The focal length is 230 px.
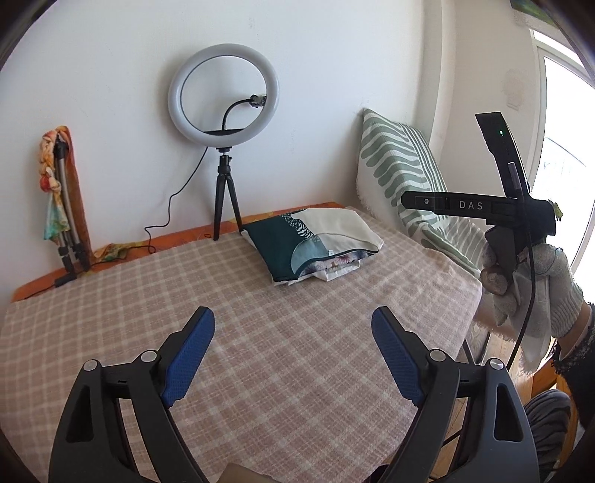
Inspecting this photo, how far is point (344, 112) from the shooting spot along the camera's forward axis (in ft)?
2.295

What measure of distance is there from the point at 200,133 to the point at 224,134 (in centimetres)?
5.4

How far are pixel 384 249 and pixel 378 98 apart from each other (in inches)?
25.94

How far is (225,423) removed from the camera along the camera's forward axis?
19.4cm

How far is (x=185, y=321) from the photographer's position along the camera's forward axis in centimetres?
31.5

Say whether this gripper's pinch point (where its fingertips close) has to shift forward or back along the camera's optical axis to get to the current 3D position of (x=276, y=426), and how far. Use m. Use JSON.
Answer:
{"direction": "forward", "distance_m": 0.070}

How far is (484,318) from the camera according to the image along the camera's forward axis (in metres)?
0.514

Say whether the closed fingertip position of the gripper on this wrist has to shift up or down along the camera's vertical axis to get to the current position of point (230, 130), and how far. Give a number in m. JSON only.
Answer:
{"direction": "up", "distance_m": 0.294}

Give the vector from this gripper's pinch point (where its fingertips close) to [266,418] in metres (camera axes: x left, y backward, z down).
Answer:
(0.030, -0.078, 0.165)

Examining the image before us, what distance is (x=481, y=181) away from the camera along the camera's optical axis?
3.249ft

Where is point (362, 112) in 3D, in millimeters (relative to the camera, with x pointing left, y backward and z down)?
(-271, -752, -523)

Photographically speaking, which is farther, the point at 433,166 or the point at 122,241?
the point at 433,166

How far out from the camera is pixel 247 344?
29.8cm

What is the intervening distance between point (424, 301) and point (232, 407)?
40.8cm

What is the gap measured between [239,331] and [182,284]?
15.7 cm

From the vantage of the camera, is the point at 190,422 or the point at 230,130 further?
the point at 230,130

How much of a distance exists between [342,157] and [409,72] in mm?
673

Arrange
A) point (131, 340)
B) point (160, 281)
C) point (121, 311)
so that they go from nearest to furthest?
point (131, 340) → point (121, 311) → point (160, 281)

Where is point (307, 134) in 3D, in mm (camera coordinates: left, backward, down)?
(-46, -664, -355)

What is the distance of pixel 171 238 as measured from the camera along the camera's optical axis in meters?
0.522

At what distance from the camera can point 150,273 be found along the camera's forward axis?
397mm

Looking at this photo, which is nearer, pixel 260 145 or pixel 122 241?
pixel 122 241

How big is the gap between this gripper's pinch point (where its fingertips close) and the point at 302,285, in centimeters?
29.9

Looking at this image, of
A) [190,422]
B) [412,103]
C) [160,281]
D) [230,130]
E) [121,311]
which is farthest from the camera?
[412,103]

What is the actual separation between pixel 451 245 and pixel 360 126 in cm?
55.8

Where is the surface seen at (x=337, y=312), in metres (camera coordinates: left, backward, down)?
(-0.075, -0.376, 0.113)

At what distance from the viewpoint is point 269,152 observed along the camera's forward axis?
2.022 feet
